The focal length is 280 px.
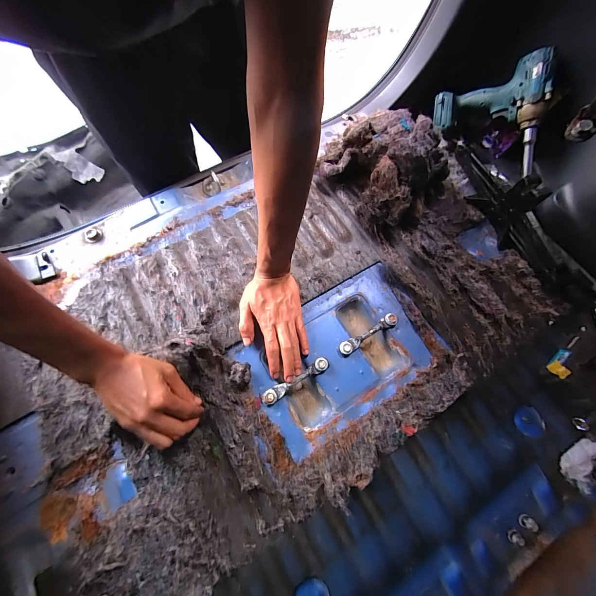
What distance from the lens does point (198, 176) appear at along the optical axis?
2.077 feet

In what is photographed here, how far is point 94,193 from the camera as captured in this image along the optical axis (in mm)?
1318

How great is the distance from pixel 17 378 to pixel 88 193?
1168 mm

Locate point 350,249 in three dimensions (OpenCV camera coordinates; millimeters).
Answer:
(105, -97, 564)

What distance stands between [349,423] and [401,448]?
0.08 m

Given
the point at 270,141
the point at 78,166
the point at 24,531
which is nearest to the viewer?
the point at 270,141

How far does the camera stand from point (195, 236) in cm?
55.3

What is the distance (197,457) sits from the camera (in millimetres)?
417

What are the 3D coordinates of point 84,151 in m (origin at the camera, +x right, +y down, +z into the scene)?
(-0.905, -0.620, 1.200)

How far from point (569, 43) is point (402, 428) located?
27.44 inches

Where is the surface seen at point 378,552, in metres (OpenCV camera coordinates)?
(0.111, 0.349, 0.388)

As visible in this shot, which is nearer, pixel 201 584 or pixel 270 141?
pixel 270 141

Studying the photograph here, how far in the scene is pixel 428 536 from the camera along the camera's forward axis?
399mm

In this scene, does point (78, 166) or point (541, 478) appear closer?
point (541, 478)

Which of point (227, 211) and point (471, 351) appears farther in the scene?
point (227, 211)

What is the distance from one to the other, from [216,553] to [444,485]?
1.099 feet

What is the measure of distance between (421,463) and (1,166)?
2.12 meters

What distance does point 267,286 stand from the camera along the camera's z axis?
0.48 meters

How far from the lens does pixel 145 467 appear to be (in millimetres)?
412

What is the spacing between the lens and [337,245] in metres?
0.57

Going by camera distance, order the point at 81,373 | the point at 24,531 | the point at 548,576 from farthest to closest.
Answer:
the point at 548,576
the point at 24,531
the point at 81,373

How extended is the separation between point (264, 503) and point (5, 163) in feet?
6.51

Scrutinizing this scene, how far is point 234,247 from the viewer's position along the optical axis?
21.46 inches
